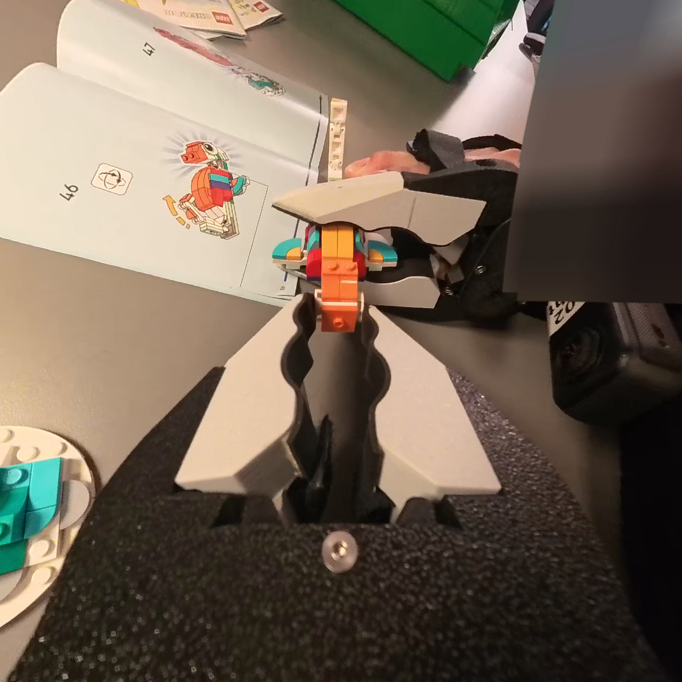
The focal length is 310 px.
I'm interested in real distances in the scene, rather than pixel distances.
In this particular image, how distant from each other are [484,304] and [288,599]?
0.182 metres

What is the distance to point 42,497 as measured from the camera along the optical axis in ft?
0.338

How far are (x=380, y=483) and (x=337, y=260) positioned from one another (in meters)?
0.105

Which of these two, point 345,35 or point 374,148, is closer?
point 374,148

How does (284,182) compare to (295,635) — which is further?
(284,182)

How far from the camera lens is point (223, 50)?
25.6 centimetres

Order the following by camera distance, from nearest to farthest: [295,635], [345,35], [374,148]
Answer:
[295,635] < [374,148] < [345,35]

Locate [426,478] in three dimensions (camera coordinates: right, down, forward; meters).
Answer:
(0.018, 0.029, 0.065)

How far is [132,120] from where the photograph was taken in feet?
0.604

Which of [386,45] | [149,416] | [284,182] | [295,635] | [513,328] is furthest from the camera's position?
[386,45]

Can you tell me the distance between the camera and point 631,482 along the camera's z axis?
0.684 ft

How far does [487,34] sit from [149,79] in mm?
374

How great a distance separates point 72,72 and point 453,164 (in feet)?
0.799

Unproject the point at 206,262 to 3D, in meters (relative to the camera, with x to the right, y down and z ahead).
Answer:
(-0.075, -0.044, 0.170)

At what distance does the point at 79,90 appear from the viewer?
7.05 inches

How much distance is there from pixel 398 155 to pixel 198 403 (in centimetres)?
15.8

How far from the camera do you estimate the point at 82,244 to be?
152 millimetres

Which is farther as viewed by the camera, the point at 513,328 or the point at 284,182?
the point at 513,328

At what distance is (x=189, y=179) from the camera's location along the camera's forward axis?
0.602ft

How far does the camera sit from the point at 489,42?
1.204ft

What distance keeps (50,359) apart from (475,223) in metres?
0.202

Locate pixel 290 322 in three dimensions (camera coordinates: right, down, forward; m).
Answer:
(-0.019, -0.007, 0.114)

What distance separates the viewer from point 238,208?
188mm
